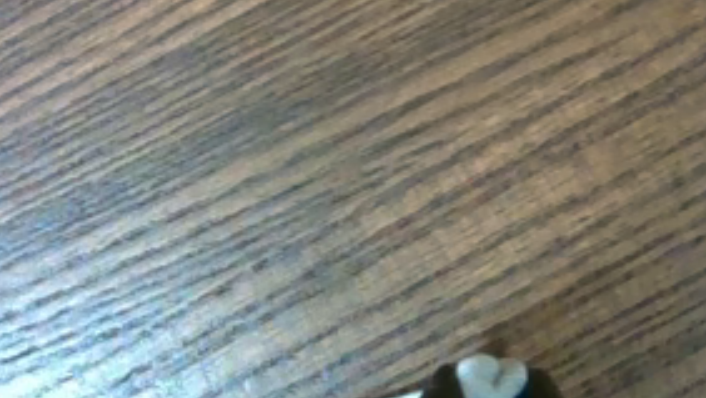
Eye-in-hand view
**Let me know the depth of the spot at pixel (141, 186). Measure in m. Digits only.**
0.114

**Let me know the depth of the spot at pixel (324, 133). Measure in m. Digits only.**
0.107

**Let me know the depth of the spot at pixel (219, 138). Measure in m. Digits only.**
0.110

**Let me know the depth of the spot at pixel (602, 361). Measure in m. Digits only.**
0.100

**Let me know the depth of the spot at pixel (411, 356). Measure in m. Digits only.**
0.106

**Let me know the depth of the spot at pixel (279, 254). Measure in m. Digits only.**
0.110

